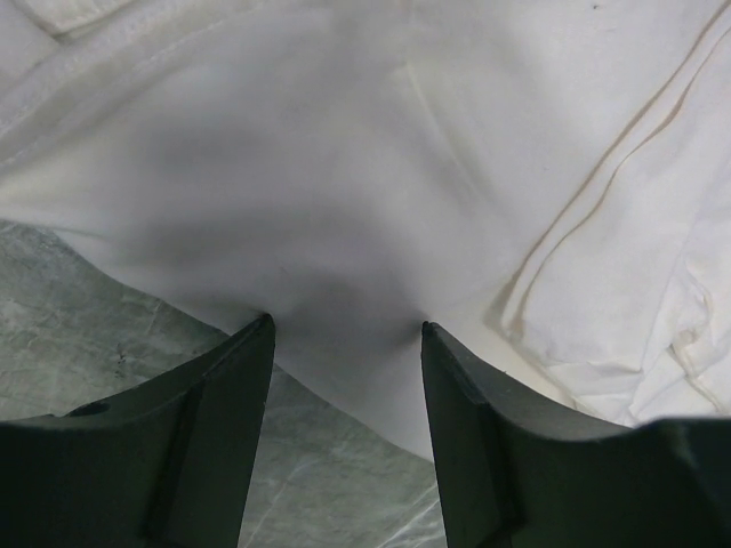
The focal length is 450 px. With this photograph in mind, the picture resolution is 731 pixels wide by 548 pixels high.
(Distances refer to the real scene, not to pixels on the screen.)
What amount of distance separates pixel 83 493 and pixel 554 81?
0.153 m

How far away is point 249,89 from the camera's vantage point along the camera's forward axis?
118 millimetres

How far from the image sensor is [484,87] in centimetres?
13.6

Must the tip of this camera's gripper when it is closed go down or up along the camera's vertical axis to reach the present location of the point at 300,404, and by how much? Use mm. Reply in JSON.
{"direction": "down", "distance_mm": 32}

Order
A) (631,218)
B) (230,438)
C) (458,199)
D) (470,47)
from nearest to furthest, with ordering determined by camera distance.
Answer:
1. (230,438)
2. (470,47)
3. (458,199)
4. (631,218)

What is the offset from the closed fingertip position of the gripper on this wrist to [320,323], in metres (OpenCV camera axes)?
(-0.009, -0.002, 0.004)

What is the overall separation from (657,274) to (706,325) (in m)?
0.072

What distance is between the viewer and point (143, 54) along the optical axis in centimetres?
10.5

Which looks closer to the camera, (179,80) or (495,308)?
(179,80)

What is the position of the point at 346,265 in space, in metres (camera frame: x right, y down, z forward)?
(-0.006, -0.004, 0.146)

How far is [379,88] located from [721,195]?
17.5cm

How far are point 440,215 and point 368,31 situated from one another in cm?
6.0

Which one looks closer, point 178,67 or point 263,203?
point 178,67

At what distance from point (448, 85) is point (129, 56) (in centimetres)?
8.6

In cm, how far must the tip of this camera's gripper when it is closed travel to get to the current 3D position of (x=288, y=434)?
5.7

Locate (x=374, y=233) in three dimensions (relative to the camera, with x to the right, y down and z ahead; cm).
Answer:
(0.3, -1.4, 14.5)

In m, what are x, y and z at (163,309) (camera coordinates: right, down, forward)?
(-0.062, 0.010, 0.139)

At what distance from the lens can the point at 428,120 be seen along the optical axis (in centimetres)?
13.6

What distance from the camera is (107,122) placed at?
10.9 centimetres

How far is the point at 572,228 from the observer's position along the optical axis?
170 mm

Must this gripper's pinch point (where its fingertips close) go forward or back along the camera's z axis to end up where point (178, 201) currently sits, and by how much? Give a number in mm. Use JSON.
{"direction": "back", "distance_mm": 28}

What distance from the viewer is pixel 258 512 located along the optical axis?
0.614 ft

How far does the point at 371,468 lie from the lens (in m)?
0.201

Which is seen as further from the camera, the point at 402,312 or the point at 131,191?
the point at 402,312

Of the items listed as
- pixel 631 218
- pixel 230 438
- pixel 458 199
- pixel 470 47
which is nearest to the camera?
pixel 230 438

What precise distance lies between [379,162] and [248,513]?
0.152 meters

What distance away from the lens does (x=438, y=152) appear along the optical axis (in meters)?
0.141
